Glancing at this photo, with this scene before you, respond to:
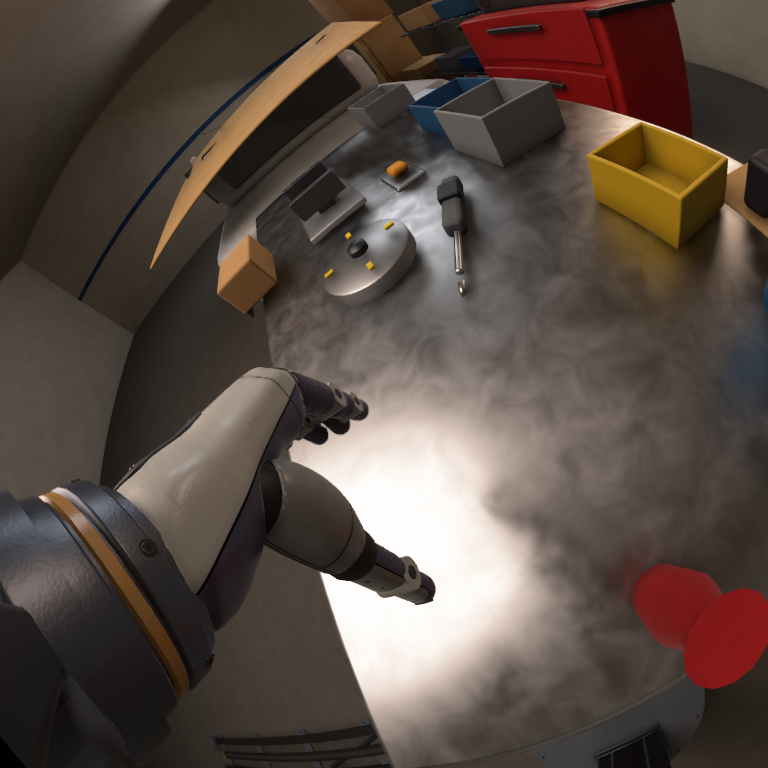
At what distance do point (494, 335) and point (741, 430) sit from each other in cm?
29.7

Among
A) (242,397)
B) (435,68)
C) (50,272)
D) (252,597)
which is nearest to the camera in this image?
(242,397)

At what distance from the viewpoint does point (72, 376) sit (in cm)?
447.4

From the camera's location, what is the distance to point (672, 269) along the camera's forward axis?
28.0 centimetres

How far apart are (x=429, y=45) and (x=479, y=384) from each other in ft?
25.342

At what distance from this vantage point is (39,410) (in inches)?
138.98

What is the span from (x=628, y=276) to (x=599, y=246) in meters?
0.062

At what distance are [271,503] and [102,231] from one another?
7900 millimetres

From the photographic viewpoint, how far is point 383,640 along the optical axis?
0.957ft

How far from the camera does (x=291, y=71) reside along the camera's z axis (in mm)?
1155

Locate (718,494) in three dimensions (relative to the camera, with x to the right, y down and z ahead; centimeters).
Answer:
(29.0, 9.6, 18.2)

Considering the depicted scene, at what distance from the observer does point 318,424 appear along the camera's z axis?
0.744ft

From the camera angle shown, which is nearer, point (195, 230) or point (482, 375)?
point (482, 375)

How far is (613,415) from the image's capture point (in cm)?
27.2

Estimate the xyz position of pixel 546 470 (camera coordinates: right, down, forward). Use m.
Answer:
(0.153, 0.081, 0.289)

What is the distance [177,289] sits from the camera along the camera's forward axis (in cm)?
534.0

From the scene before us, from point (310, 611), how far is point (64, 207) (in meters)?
7.911

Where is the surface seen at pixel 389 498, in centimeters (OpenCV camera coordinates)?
(0.6, 12.9, 36.9)

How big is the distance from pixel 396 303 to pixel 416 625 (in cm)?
42.4

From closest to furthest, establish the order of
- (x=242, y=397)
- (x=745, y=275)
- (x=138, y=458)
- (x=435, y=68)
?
(x=242, y=397)
(x=745, y=275)
(x=435, y=68)
(x=138, y=458)

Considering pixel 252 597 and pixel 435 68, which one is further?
pixel 435 68

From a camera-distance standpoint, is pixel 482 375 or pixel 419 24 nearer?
pixel 482 375

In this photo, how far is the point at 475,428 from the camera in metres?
0.350
